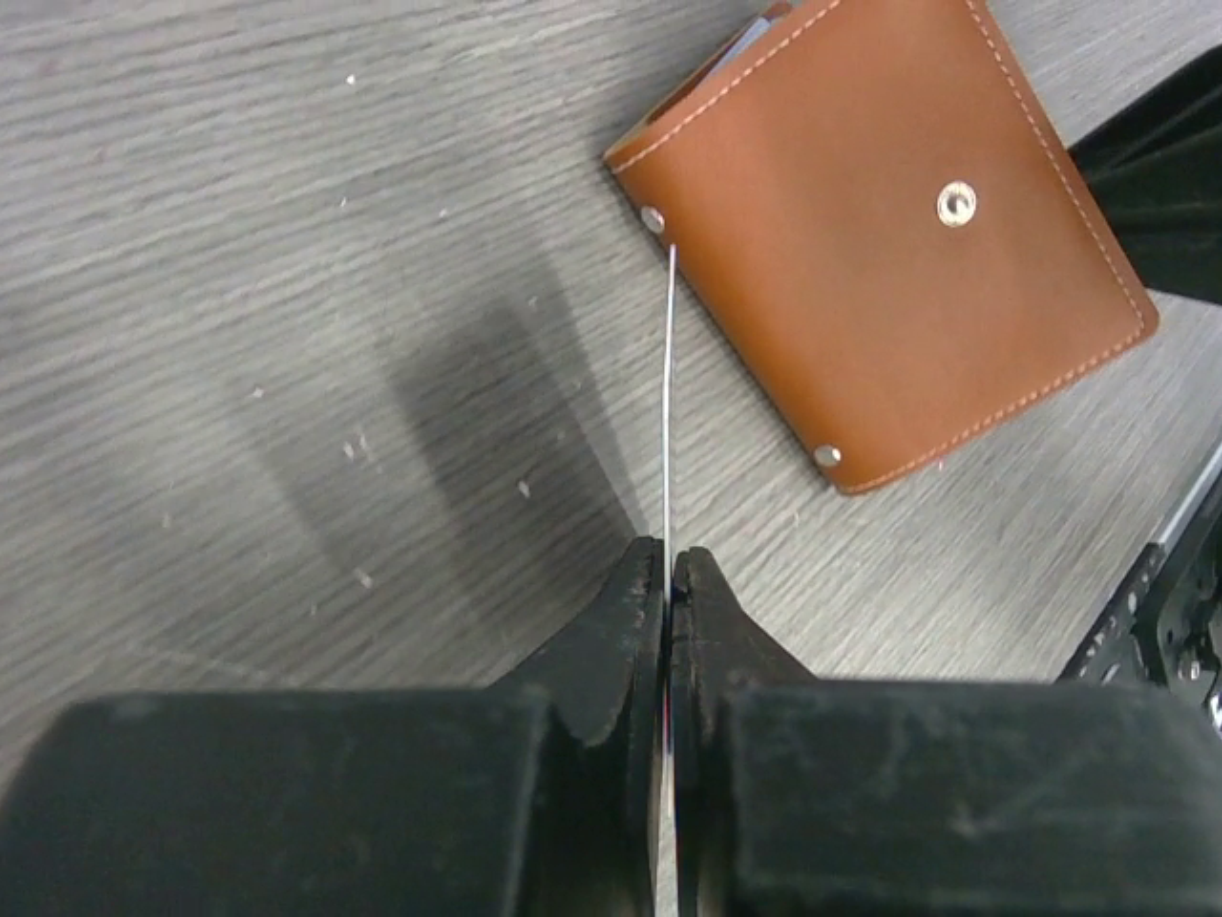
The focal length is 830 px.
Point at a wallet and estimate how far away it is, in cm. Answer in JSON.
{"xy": [844, 170], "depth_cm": 16.9}
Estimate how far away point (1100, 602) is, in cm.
32.9
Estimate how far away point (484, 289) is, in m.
0.16
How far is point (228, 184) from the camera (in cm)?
12.8
